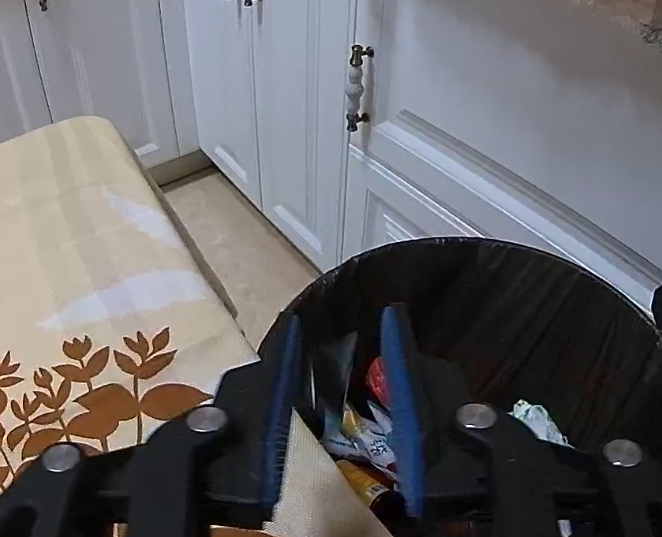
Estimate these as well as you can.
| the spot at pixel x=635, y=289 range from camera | 15.8 in |
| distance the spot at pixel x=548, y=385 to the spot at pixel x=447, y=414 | 11.3 in |
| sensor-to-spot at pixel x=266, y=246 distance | 43.0 in |
